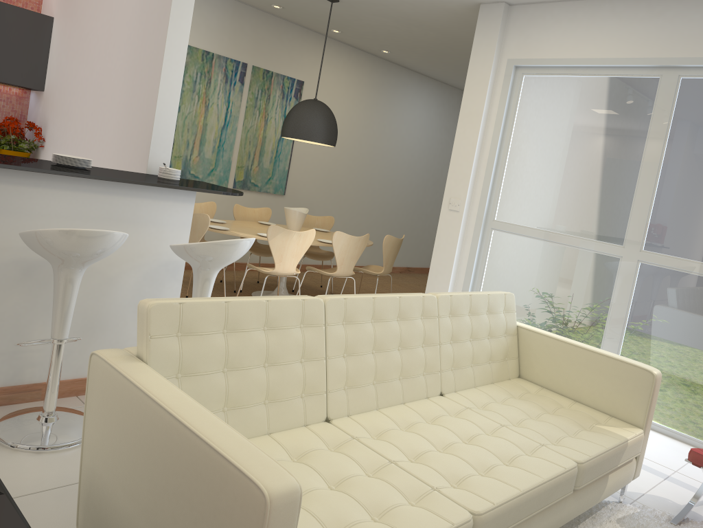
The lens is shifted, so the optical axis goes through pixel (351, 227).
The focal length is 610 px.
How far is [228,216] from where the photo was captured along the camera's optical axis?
7.51 m

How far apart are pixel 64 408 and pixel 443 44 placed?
5.92 meters

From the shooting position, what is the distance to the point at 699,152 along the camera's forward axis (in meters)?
4.37

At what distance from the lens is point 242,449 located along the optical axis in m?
1.47

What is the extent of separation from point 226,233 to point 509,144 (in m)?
2.69

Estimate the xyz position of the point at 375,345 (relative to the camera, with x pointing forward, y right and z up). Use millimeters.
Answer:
(2714, 106, -524)

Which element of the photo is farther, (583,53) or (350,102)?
(350,102)

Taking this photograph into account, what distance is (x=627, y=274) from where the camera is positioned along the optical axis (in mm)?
4650

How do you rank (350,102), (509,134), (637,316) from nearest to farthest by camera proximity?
(637,316) → (509,134) → (350,102)

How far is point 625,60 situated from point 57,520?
469cm

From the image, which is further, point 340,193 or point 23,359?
point 340,193

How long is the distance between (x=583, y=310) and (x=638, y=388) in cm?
182

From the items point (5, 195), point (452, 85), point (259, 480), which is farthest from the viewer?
point (452, 85)

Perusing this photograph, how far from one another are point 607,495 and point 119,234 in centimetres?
256

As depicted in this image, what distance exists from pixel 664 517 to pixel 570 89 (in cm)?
330

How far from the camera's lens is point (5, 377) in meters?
3.04

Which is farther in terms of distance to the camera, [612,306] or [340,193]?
[340,193]

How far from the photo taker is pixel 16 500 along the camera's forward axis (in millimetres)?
2320

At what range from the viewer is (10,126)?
5084 mm

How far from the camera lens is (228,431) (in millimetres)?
1552

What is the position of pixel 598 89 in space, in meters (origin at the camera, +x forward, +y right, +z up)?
(4.92, 2.00, 1.12)

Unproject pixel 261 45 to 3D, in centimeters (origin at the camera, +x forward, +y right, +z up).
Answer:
(738, -109, 222)

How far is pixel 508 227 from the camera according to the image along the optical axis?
539 cm
